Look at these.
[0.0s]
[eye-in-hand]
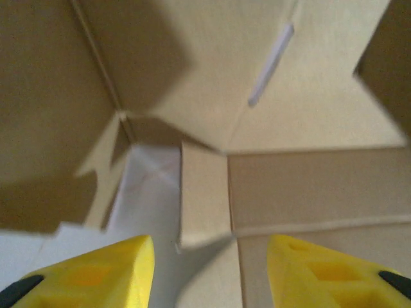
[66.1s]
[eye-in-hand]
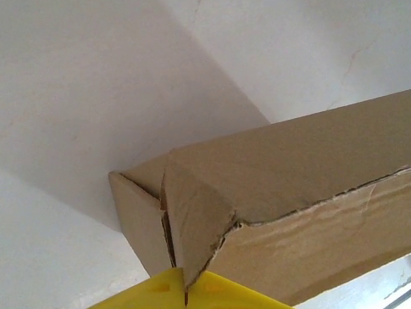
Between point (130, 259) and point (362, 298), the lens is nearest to point (130, 259).
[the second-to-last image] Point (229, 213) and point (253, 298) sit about 48 mm from each other.
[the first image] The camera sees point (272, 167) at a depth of 155 mm.
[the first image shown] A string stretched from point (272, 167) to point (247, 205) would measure 29 mm.
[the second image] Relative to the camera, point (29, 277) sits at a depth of 226 mm.
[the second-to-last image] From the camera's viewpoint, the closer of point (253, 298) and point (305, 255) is point (305, 255).
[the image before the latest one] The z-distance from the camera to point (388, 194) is 159 mm.
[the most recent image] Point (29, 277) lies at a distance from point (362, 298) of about 329 mm.
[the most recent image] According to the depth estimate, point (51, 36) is 223 mm from the camera.
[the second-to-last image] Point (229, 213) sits 147 mm from the camera.
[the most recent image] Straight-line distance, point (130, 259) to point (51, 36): 172 mm.
